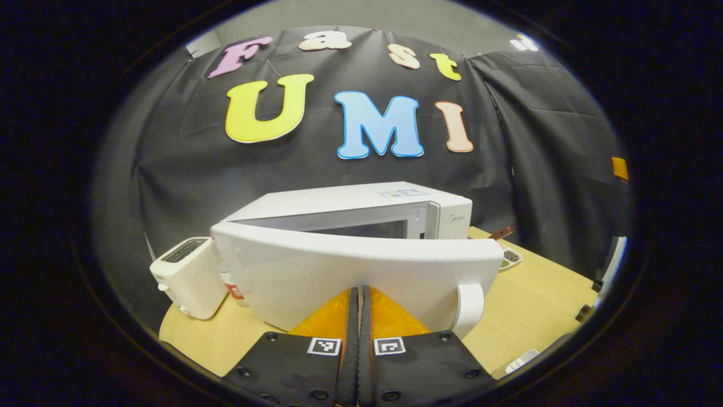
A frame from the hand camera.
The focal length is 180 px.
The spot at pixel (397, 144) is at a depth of 0.662 m.
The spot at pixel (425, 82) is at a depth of 0.672 m.
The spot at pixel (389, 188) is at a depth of 0.421 m.
